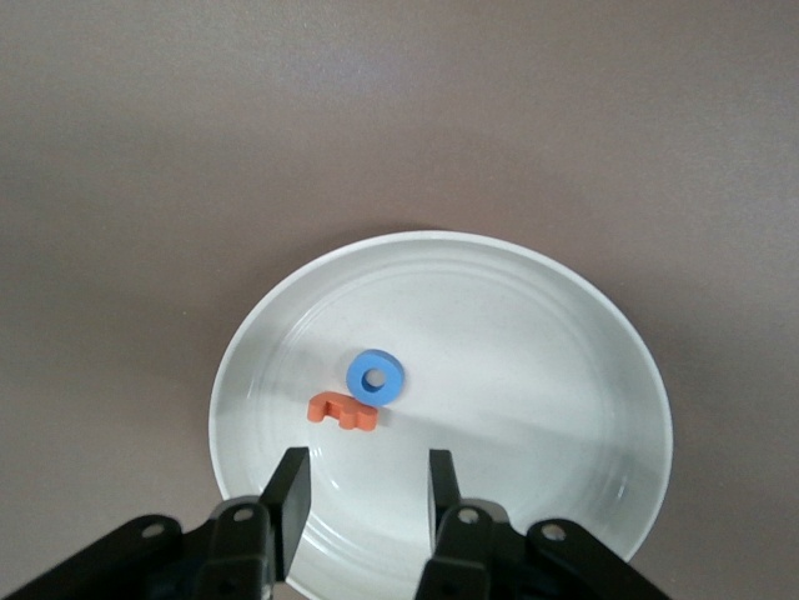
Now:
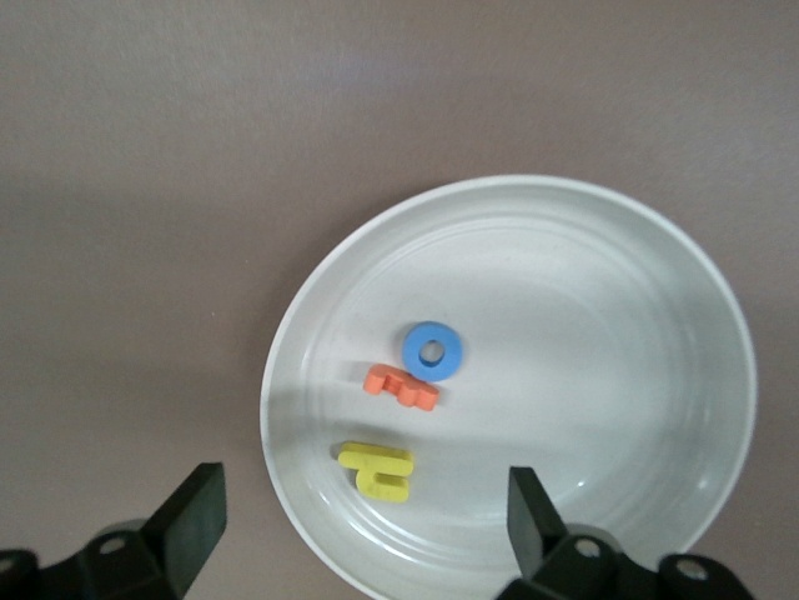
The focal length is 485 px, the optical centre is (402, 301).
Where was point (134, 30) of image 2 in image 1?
[135, 49]
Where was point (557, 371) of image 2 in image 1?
[492, 411]
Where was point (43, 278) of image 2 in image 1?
[38, 260]
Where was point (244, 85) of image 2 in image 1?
[229, 111]
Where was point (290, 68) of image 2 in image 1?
[272, 100]
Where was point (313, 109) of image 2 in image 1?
[290, 140]
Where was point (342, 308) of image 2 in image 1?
[296, 326]
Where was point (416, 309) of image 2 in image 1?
[365, 336]
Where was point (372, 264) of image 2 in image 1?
[326, 291]
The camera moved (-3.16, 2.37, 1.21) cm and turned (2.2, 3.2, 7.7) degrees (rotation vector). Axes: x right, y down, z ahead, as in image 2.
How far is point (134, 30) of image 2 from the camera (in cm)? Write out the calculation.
Same point in image 1: (135, 49)
Lens distortion: small
Corrected for the turn = (135, 49) rotated by (-2.2, -3.2, -7.7) degrees = (73, 104)
Parallax in y = 104 − 30 = 74 px
Pixels from centre = 104 − 301 = -197 px
Depth = (focal length × move down − pixels from centre × move ahead) / parallax = (485 × 2.37 − (-197) × 1.21) / 74 = (1149.45 − (-238.37)) / 74 = 1387.82 / 74 = 18.8 cm
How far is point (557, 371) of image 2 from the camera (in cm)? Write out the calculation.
Same point in image 1: (492, 411)
Lens distortion: small
Corrected for the turn = (492, 411) rotated by (-2.2, -3.2, -7.7) degrees = (480, 418)
Parallax in x = 480 − 557 = -77 px
Pixels from centre = 480 − 402 = 78 px
Depth = (focal length × move right − pixels from centre × move ahead) / parallax = (485 × (-3.16) − 78 × 1.21) / (-77) = (-1532.6 − 94.38) / (-77) = -1626.98 / (-77) = 21.1 cm
